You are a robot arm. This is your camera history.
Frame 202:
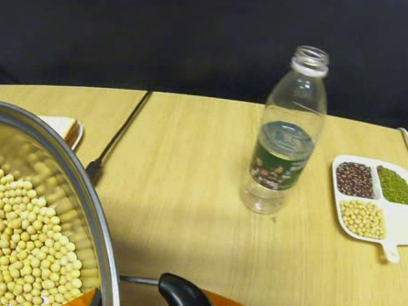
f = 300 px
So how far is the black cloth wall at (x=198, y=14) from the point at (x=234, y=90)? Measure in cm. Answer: ~19.8 centimeters
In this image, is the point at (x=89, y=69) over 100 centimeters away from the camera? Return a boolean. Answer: false
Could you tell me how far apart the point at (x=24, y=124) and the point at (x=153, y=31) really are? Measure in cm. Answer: It's about 43.1 centimeters.
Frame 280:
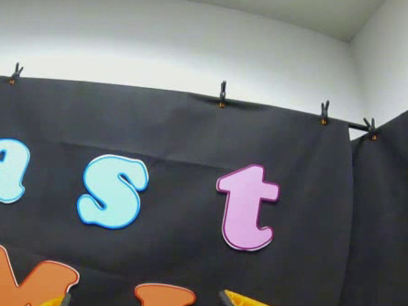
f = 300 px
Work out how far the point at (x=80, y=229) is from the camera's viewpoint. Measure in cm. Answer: Somewhere near 64.2 centimeters.
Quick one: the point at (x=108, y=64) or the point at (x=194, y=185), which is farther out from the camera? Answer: The point at (x=108, y=64), by depth.
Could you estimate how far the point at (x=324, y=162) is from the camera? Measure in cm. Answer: Close to 81.8 centimeters.
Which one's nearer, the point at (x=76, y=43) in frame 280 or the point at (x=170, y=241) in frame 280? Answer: The nearer one is the point at (x=170, y=241) in frame 280.
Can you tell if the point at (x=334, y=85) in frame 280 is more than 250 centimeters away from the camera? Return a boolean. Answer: false
